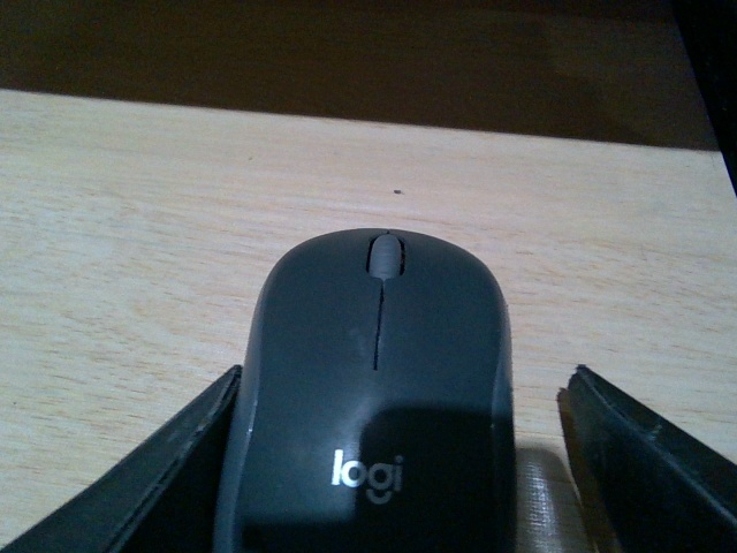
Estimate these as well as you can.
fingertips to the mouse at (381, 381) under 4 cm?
Yes
